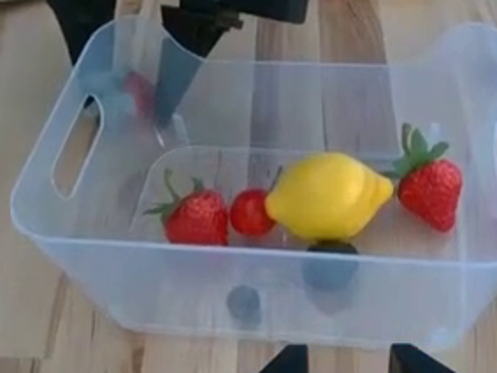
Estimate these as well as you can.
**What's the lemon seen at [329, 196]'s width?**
about 47 millimeters

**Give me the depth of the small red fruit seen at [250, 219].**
about 288 millimeters

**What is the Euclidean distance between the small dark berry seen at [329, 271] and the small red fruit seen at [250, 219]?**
about 94 millimeters

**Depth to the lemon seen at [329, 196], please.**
about 270 millimeters

